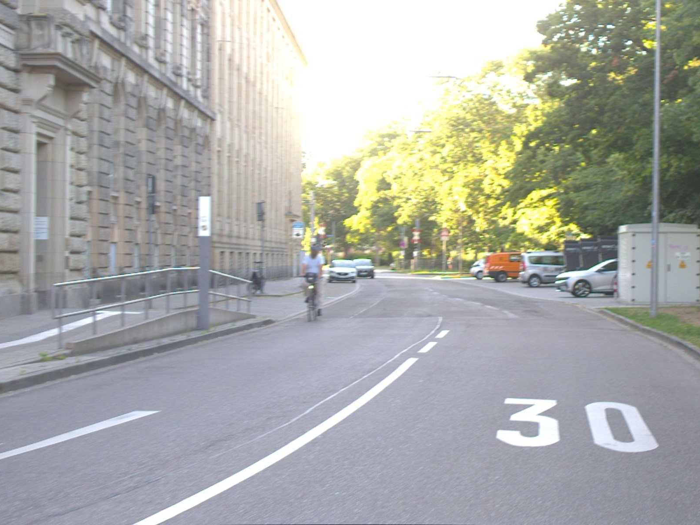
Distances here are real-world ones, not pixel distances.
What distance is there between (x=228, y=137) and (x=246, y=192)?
21.7ft

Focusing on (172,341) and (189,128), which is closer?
(172,341)

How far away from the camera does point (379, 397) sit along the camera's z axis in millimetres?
15493

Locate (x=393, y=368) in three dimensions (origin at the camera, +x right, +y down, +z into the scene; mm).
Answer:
(559, 1349, 19251)

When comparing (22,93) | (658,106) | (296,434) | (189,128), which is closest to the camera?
(296,434)

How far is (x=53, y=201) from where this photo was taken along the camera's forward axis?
28.7 metres

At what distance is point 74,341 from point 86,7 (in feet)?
40.3

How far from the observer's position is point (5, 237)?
24536 mm

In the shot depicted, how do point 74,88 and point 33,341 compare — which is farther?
point 74,88

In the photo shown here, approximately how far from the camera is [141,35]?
138ft

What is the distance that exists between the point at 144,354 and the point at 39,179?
6.25 m

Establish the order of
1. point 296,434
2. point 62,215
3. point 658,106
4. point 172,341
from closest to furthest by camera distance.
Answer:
point 296,434
point 172,341
point 62,215
point 658,106

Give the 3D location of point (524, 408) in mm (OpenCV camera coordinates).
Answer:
(1734, 1443, 14949)

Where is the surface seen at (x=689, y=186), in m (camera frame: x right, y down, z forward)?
(13.64, -3.04, 60.27)

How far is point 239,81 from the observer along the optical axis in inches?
2598

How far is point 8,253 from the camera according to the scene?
25063 mm

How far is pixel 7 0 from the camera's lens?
81.1ft

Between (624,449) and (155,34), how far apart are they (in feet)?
115

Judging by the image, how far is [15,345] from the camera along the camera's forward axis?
20.4 meters

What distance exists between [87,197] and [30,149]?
4.83 meters

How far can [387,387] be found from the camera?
54.2 ft

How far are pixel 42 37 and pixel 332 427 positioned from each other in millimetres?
15445

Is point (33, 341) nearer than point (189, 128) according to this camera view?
Yes
